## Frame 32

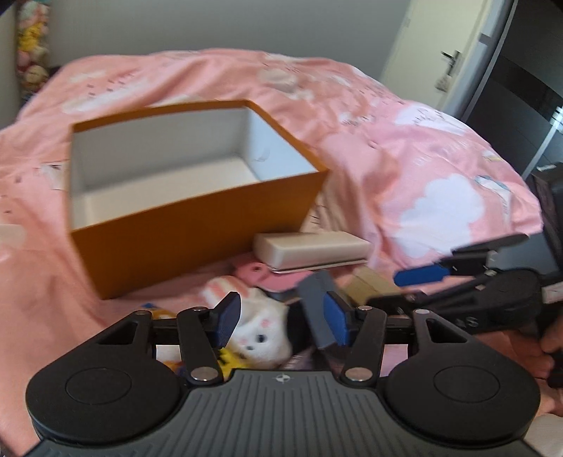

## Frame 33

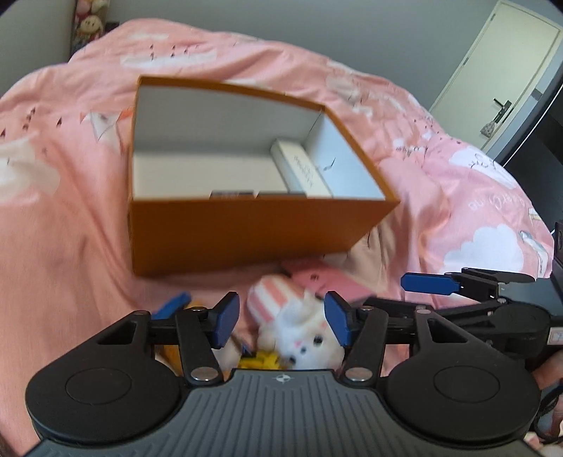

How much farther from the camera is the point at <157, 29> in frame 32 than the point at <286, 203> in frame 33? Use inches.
41.7

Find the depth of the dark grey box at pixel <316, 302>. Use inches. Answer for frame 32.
9.0

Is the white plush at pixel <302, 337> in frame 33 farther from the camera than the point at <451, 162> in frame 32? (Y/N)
N.

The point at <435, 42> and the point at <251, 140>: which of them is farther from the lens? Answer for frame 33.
point at <435, 42>

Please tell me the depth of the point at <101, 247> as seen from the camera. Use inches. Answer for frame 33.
8.5

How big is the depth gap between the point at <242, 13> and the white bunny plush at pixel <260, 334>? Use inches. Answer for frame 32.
46.8

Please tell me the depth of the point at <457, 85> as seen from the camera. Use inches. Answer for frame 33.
70.8

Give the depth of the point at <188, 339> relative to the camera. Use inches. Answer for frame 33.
3.1

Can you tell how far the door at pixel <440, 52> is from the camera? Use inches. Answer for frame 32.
60.0

